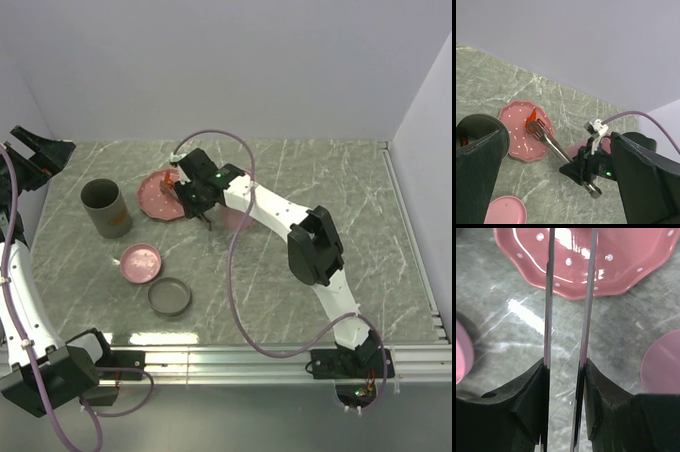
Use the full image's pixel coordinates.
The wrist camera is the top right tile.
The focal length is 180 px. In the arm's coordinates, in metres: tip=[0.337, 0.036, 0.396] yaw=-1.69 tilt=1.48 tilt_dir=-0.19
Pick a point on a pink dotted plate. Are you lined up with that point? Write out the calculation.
Pink dotted plate: at (520, 140)
Going straight down, the gripper lands at: (458, 193)
Error right in the image ≈ 0.123 m
Error up in the image ≈ 0.162 m
Image right, in the arm's axes = (cos(yaw), sin(yaw)) = (cos(-1.69), sin(-1.69)) = (-0.119, -0.993)
Image up, in the arm's axes = (-sin(yaw), cos(yaw)) = (0.993, -0.119)
Move = error right × image right + error up × image up = 0.123 × (-0.119, -0.993) + 0.162 × (0.993, -0.119) = (0.146, -0.141) m
Goal = tip + move = (0.337, 0.036) + (0.146, -0.141) = (0.483, -0.105) m
Distance to move = √(0.146² + (-0.141)²) = 0.203 m
Lined up (within 0.02 m)? 0.203 ≥ 0.02, so no
